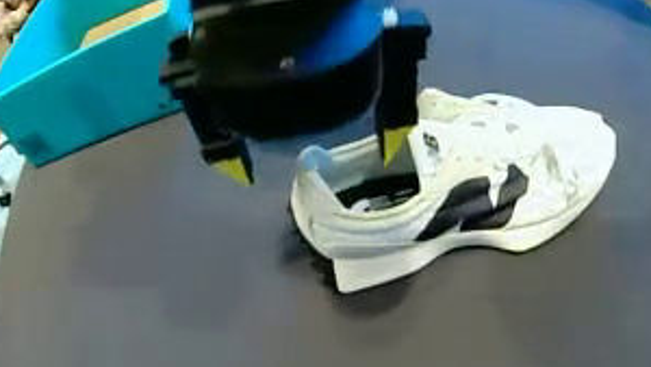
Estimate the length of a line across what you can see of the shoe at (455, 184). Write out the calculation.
Physical size ≈ 12.8 cm
Edge pixels: (433, 90), (470, 247)
Size in the image = √((470 − 433)² + (247 − 90)²) = 161 px
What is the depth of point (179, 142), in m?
0.509
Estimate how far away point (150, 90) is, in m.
0.498
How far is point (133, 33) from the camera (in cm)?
42.4
